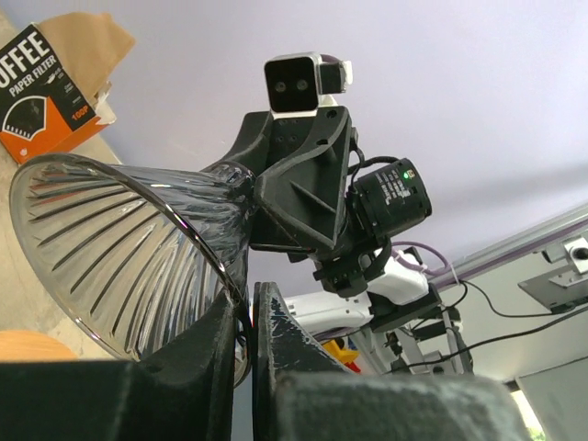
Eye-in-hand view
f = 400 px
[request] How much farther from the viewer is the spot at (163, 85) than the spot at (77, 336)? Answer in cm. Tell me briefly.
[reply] Just about 23.8cm.
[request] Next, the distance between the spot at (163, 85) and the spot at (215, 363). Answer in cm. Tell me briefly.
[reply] Around 72.7cm, point to point.
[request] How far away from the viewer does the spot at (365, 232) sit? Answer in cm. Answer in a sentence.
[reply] It's about 36.1cm away.
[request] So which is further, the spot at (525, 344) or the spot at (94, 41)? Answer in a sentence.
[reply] That would be the spot at (525, 344).
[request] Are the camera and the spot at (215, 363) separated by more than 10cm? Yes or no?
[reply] no
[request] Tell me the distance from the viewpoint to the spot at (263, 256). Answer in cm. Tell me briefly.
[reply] 85.4cm from the camera.
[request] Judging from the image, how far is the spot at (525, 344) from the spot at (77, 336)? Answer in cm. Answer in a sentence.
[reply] It's about 296.0cm.
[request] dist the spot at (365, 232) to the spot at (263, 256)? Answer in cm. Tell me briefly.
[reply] Roughly 51.5cm in a straight line.
